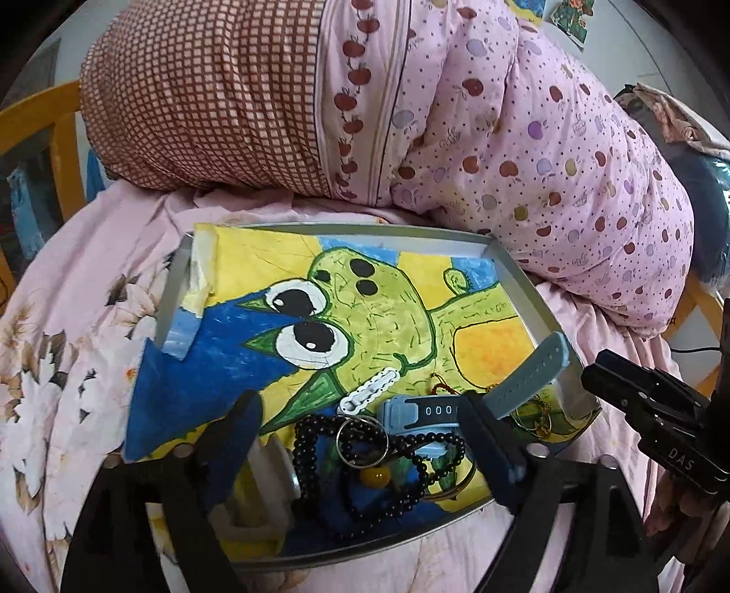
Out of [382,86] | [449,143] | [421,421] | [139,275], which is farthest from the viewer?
[449,143]

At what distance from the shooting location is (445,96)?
18.3cm

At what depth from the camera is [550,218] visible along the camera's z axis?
0.25 meters

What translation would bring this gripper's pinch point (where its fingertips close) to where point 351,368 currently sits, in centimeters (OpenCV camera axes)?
(-0.6, 0.2, 6.9)

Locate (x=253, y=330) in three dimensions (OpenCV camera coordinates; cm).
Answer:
(-8.0, 1.0, 20.0)

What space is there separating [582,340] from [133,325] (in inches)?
19.77

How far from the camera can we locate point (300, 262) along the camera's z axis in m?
0.24

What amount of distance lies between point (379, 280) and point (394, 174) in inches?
4.75

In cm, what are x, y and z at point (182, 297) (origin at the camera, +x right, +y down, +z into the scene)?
(-13.7, -1.5, 18.6)

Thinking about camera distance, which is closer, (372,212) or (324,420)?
(324,420)

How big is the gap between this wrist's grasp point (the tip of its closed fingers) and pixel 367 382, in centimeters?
5.9

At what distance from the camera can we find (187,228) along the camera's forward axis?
24.6cm

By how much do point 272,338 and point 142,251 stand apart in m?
0.17

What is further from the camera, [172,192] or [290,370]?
[172,192]

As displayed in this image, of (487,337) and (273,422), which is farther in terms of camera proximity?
(487,337)

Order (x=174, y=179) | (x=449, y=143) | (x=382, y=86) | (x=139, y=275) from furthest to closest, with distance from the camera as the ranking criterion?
1. (x=174, y=179)
2. (x=449, y=143)
3. (x=139, y=275)
4. (x=382, y=86)

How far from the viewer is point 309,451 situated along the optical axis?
15.2 centimetres

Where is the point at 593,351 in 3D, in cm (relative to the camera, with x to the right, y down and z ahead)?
(31.2, 4.5, 27.7)

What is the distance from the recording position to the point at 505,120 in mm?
186

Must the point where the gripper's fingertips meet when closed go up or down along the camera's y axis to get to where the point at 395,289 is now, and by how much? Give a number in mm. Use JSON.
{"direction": "up", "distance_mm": 60}

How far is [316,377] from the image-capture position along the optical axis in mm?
189

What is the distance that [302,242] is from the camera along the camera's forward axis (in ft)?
0.81

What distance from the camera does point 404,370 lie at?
0.21 metres

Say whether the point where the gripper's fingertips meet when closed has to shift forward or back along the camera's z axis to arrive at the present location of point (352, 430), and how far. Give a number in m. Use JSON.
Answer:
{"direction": "forward", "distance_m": 0.022}

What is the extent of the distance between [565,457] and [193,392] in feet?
1.01

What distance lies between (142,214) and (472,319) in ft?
1.30

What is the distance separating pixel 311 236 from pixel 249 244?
59mm
